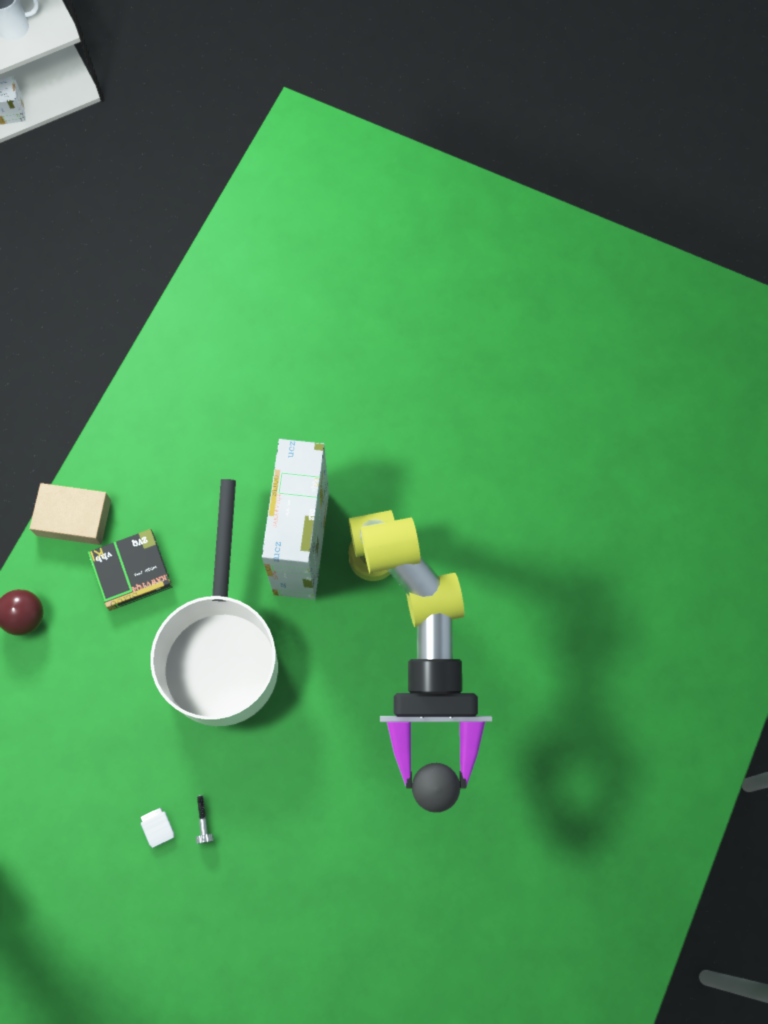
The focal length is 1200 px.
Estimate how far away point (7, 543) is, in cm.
253.7
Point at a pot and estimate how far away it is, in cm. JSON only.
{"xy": [216, 645], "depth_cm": 173.6}
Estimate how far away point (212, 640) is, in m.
1.74
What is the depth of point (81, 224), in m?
2.77
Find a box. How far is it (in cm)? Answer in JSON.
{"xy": [70, 514], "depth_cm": 175.6}
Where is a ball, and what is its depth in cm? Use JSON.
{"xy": [436, 787], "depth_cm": 136.9}
